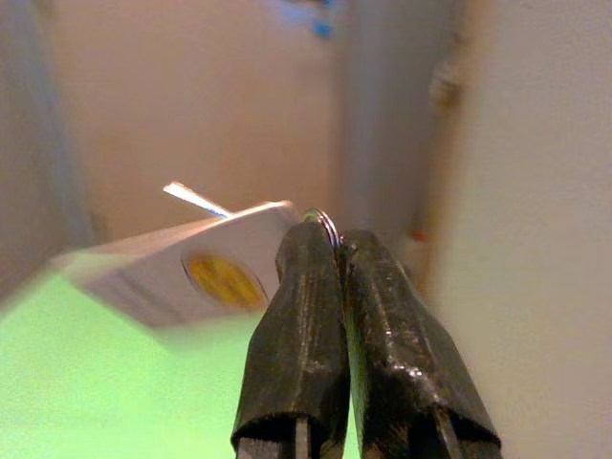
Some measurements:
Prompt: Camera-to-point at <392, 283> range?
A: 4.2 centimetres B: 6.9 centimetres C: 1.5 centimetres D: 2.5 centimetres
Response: B: 6.9 centimetres

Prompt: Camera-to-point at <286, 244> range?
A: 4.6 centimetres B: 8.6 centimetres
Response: B: 8.6 centimetres

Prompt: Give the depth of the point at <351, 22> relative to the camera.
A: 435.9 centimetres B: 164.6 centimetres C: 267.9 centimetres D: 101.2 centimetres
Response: D: 101.2 centimetres

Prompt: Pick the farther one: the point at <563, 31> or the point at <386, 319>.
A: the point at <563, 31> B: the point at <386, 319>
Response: A: the point at <563, 31>

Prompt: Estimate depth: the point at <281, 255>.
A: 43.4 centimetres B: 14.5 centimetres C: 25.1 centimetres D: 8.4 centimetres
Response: D: 8.4 centimetres

